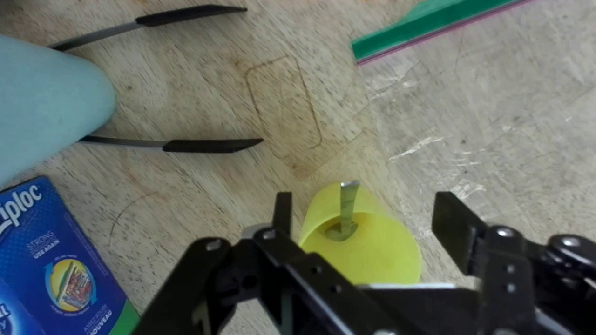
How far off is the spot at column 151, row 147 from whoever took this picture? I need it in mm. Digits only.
250
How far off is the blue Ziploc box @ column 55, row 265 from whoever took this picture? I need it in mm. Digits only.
248
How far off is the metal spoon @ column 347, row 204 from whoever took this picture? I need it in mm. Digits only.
172
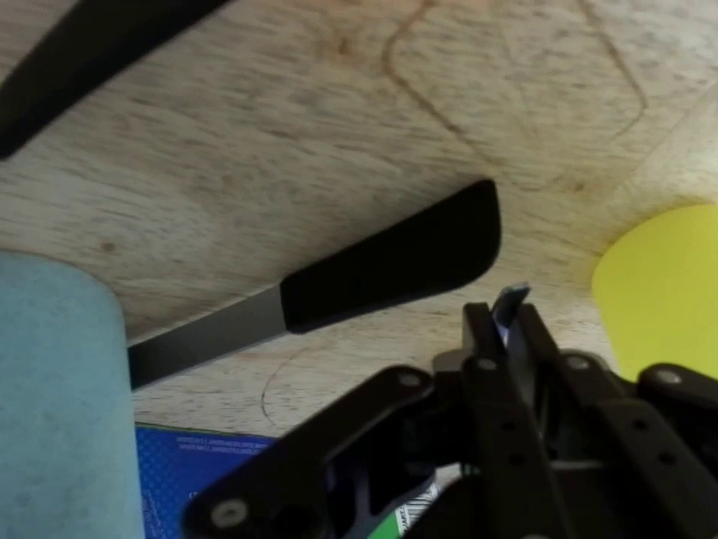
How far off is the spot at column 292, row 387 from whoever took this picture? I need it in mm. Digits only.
225
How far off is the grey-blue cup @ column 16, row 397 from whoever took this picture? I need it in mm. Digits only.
123
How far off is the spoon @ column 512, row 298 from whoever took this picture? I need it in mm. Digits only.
162
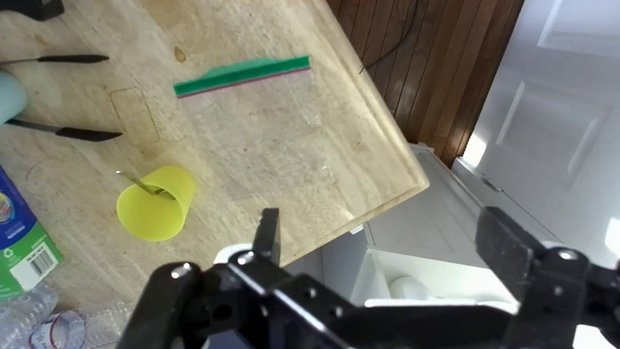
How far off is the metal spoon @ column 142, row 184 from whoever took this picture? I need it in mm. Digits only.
401
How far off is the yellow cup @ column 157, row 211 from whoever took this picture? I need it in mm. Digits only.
462
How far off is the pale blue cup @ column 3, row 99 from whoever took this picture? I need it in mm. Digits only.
401
